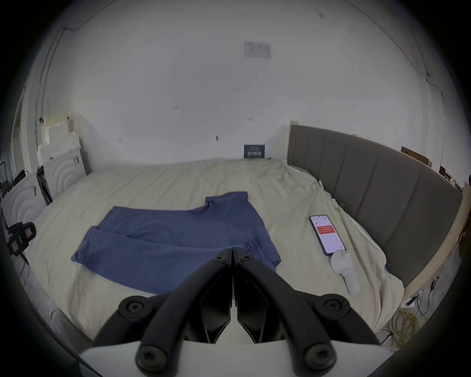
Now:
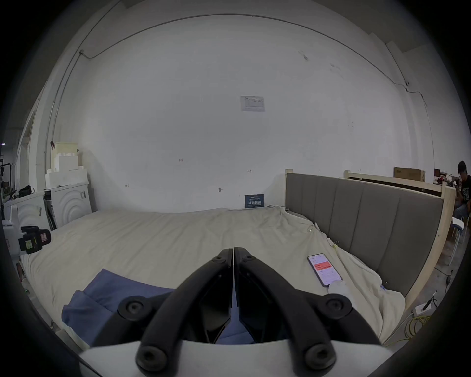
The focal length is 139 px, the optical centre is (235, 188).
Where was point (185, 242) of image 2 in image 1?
[176, 193]
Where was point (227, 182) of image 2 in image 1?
[226, 131]
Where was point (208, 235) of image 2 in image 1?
[201, 185]
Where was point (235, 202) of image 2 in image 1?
[234, 151]
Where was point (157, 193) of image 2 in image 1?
[151, 144]
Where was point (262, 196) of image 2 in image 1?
[263, 147]
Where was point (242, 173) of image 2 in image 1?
[242, 121]
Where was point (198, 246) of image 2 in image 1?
[190, 197]
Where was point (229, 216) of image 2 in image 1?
[227, 166]
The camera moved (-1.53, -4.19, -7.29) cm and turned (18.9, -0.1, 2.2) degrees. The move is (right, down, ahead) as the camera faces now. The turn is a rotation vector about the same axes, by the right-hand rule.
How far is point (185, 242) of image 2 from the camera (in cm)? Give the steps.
Match in image 1: (176, 193)
Lens distortion: too large to triangulate
Estimated depth ≈ 64.3 cm
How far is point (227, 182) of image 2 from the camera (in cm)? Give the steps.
Match in image 1: (226, 131)
Lens distortion: small
Without the rotation = (226, 131) rotated by (-18.9, 0.1, -2.2) degrees = (226, 180)
Disparity in y = 180 - 182 = -2 px, too small to triangulate
Estimated depth ≈ 123.0 cm
